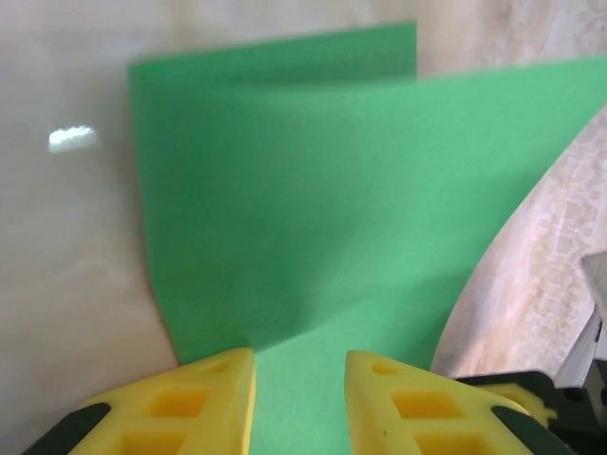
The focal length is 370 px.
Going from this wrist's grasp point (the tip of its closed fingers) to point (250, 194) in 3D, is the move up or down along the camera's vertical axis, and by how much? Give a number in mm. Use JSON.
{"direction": "up", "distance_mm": 42}

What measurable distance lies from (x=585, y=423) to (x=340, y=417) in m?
0.08

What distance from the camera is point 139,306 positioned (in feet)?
0.24

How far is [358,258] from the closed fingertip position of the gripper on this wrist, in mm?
38

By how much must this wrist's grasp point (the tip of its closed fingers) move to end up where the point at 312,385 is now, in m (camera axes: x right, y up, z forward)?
(0.004, -0.013, 0.021)

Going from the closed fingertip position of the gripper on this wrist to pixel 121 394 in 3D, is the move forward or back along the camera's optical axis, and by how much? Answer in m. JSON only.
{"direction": "back", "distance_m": 0.026}

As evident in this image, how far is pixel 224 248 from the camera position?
8.1cm

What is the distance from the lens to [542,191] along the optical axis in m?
0.23

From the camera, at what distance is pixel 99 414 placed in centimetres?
6.1

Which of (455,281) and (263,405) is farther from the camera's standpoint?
(455,281)

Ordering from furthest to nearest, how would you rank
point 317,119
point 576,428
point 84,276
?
1. point 576,428
2. point 317,119
3. point 84,276

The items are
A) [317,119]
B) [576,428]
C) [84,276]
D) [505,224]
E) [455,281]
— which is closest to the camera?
[84,276]

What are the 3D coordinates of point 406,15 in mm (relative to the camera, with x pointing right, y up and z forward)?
(31, 61, 104)

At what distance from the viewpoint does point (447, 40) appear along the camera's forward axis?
12.1 centimetres

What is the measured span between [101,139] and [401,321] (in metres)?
0.12

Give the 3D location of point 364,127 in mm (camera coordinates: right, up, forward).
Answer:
(18, 28, 101)

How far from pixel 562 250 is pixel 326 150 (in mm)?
299

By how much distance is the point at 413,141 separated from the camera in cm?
11.7

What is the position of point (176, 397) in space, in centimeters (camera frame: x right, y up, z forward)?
(-2.4, -3.3, 7.2)

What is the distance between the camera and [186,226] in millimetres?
74

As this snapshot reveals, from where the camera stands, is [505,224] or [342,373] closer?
[342,373]

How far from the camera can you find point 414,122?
116 mm

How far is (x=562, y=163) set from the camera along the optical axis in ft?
0.80

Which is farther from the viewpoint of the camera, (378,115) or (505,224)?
(505,224)

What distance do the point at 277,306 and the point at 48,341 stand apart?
0.164ft

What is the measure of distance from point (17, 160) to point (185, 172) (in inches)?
1.02
